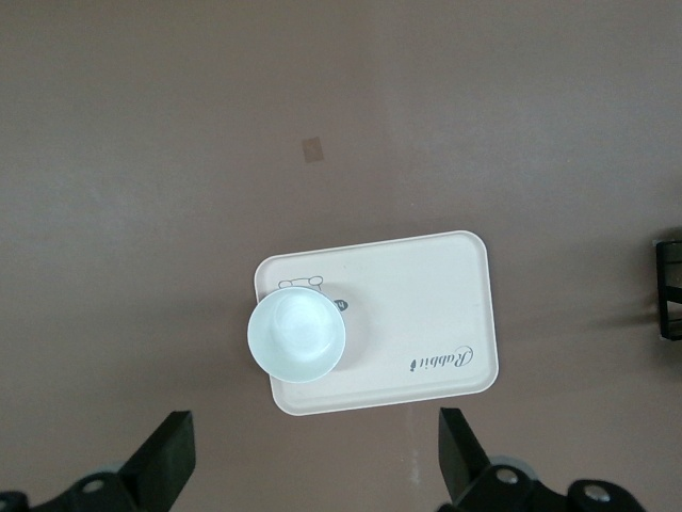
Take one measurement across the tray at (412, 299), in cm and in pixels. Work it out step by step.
Actual size ≈ 21.9 cm
Edge pixels: (367, 244), (388, 404)
Size in pixels = √((388 − 367)² + (404 − 244)²) = 161 px
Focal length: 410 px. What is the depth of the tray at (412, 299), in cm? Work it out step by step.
Depth = focal length × actual size / size in pixels = 410 × 21.9 / 161 = 55.8 cm
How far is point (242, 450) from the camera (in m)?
0.57
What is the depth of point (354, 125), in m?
0.53
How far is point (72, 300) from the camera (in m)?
0.56
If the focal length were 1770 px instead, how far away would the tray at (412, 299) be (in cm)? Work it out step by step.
Depth = focal length × actual size / size in pixels = 1770 × 21.9 / 161 = 240.8 cm
